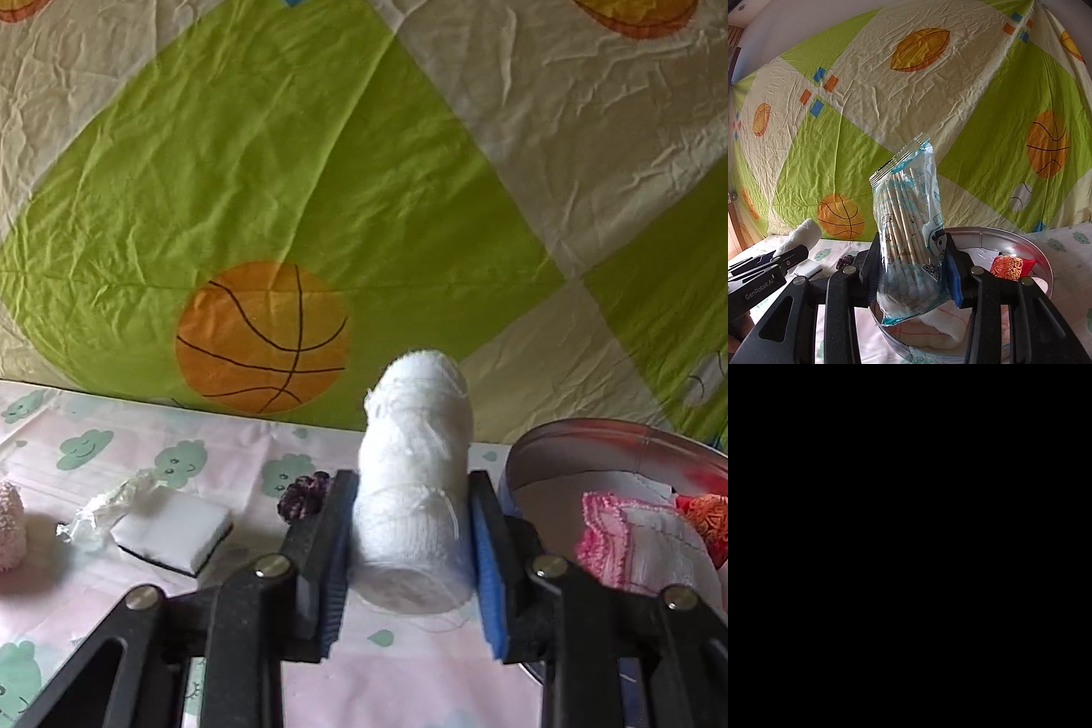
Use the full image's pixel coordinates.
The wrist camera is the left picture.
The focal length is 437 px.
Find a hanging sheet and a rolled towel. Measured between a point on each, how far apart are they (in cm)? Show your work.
Hanging sheet: pixel (293, 121), depth ≈ 26.5 cm
Rolled towel: pixel (412, 494), depth ≈ 10.0 cm
Difference in the image plane ≈ 22.4 cm
Depth difference = 26.5 - 10.0 = 16.5 cm
Total distance = sqrt(difference in the image plane^2 + depth difference^2) = sqrt(22.4^2 + 16.5^2) = 27.8 cm
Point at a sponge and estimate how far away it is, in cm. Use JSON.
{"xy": [173, 526], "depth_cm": 21.7}
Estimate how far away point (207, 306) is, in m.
0.316
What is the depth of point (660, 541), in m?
0.211
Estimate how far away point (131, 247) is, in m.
0.285
